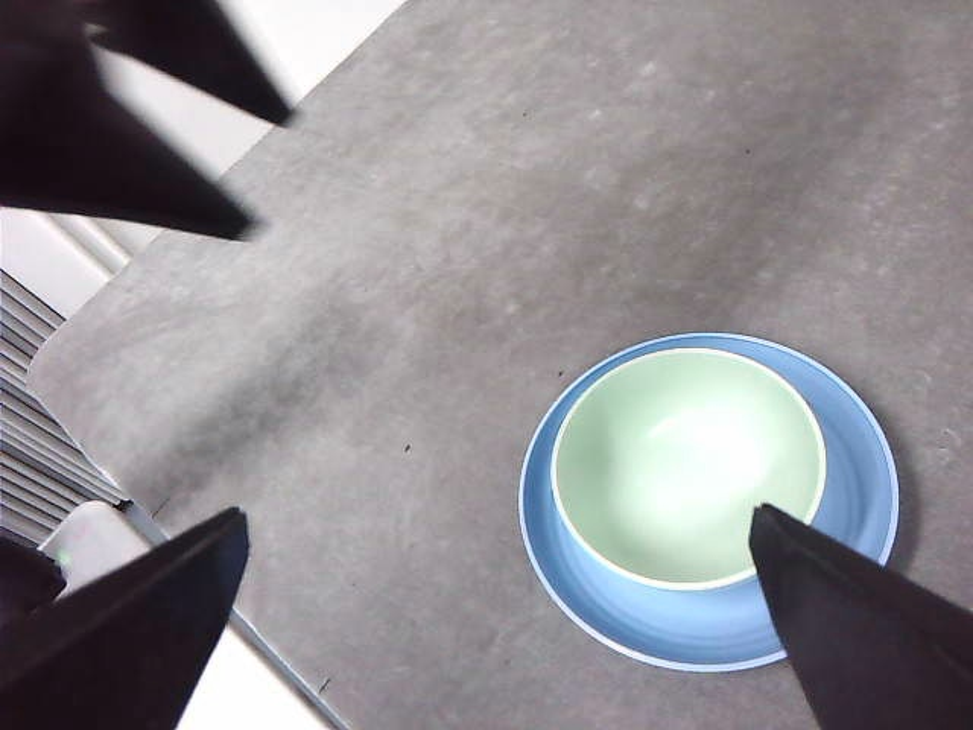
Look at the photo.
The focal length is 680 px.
The green bowl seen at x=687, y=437 lies roughly 31.6 centimetres from the fingertips.
The sideways correction needed to align the end effector with the blue plate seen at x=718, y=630 is 11.0 centimetres right.
The axial distance from the jaws to the blue plate is 17.1 centimetres.
